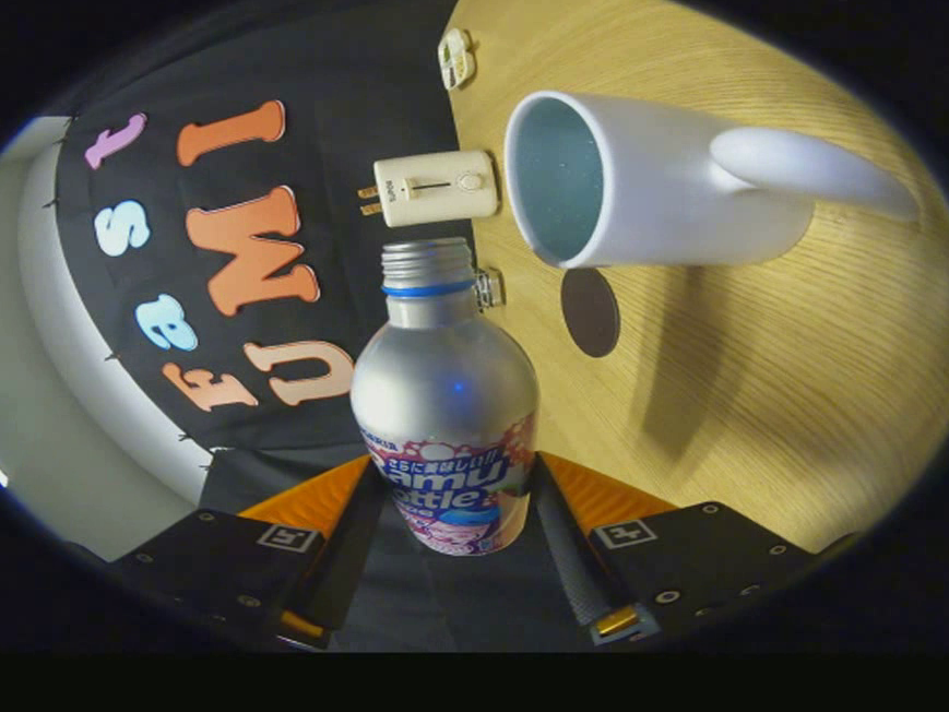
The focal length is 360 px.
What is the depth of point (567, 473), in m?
0.121
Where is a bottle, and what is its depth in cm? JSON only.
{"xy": [443, 406], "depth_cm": 10.3}
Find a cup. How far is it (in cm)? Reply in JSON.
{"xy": [649, 182], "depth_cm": 8.0}
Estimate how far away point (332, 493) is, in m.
0.109
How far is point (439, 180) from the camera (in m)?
0.424
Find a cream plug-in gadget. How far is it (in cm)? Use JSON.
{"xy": [434, 187], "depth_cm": 42.9}
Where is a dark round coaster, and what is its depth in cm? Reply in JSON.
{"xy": [590, 311], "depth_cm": 30.0}
